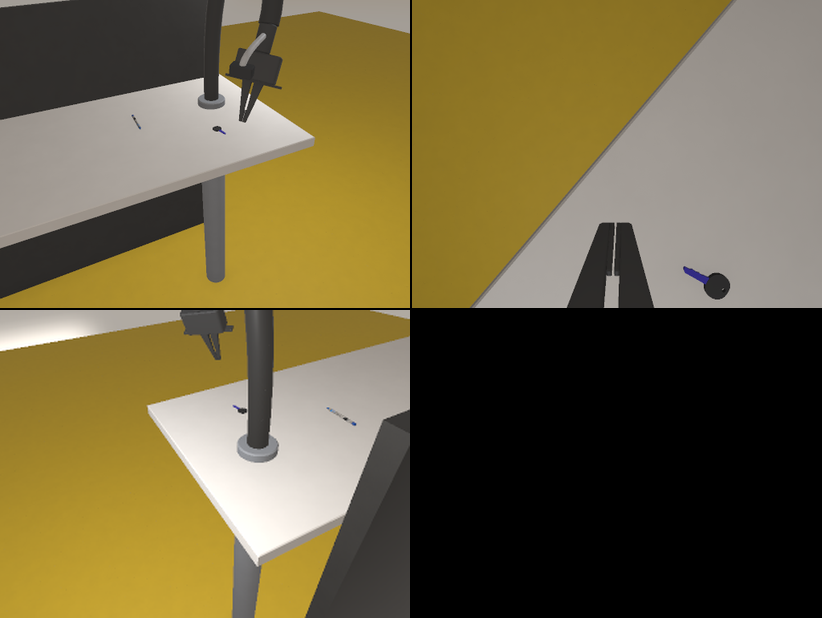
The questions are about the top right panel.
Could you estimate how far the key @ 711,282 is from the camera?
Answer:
Roughly 9.5 in.
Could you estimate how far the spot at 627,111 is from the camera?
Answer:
Roughly 44.1 in.
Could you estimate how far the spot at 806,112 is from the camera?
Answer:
Roughly 9.4 in.
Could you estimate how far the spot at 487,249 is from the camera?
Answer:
Roughly 43.9 in.
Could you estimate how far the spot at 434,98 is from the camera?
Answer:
Roughly 41.3 in.
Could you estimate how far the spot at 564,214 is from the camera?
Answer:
Roughly 8.9 in.
